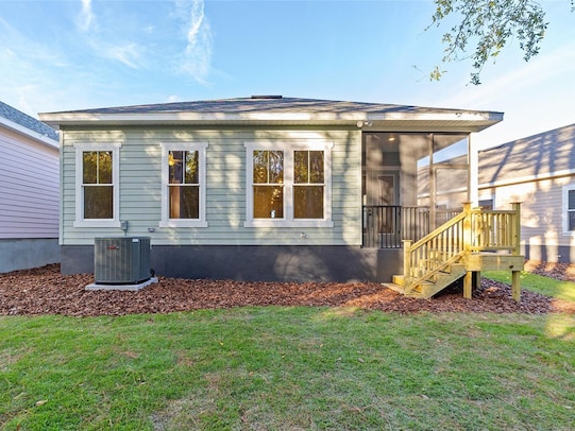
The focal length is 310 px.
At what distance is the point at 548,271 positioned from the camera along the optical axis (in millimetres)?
9735

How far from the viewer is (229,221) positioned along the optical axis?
7064 millimetres

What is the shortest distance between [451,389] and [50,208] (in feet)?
37.6

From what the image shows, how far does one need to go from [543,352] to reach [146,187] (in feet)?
23.8

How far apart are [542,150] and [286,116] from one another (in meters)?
12.3

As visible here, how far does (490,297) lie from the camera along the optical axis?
6244 millimetres

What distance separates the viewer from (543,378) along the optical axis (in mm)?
3019

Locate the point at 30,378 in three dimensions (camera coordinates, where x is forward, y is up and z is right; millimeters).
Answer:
(2553, -1423, -2244)

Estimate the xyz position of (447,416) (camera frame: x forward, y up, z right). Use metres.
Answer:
(2.34, -1.47, 1.16)

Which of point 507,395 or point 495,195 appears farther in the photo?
point 495,195

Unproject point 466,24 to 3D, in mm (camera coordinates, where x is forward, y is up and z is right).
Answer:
(4705, 2783, 2588)

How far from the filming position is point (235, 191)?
708 centimetres

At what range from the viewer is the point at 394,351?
3.48 meters

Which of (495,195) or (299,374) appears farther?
(495,195)

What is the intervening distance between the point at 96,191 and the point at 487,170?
1524cm

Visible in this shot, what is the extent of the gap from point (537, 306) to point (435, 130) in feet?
13.5

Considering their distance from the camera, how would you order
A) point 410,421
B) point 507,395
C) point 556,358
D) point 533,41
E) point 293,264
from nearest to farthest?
1. point 410,421
2. point 507,395
3. point 556,358
4. point 533,41
5. point 293,264

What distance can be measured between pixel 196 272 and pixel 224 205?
1.67m

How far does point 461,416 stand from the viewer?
2359 mm

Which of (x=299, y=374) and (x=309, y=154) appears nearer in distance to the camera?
(x=299, y=374)

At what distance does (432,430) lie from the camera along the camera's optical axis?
2.18m

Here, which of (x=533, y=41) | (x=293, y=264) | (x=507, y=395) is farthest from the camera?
(x=293, y=264)

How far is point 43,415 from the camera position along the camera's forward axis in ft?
6.81
